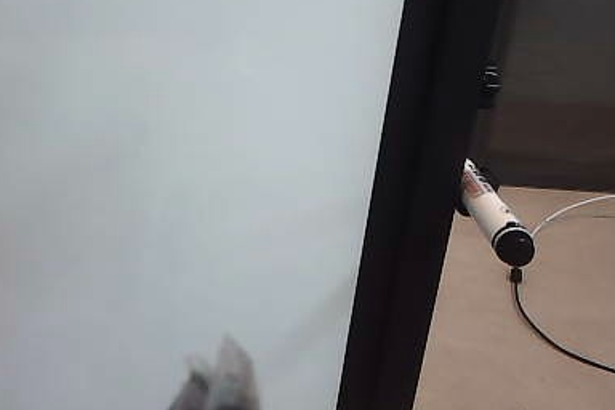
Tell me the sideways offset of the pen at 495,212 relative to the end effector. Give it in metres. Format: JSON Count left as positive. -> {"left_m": -0.094}
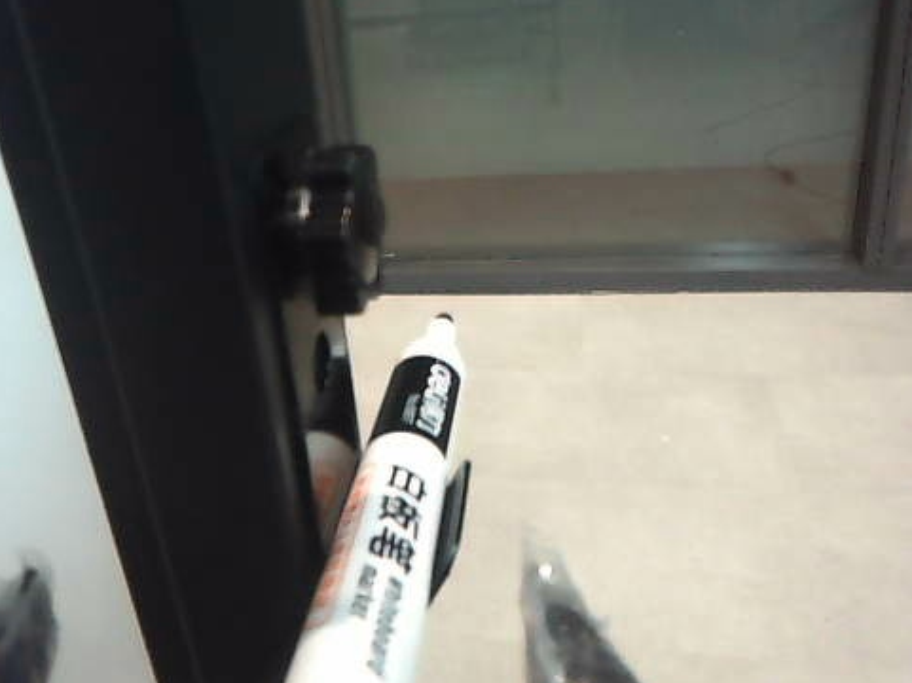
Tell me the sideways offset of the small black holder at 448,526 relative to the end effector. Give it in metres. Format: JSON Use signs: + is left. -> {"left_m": -0.021}
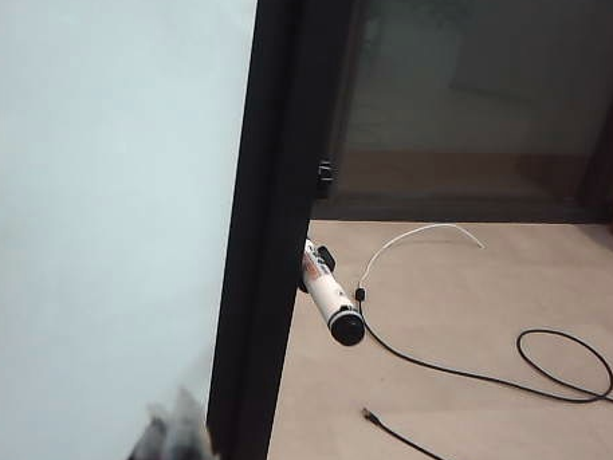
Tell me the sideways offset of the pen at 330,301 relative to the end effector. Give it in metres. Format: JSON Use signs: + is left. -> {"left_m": -0.053}
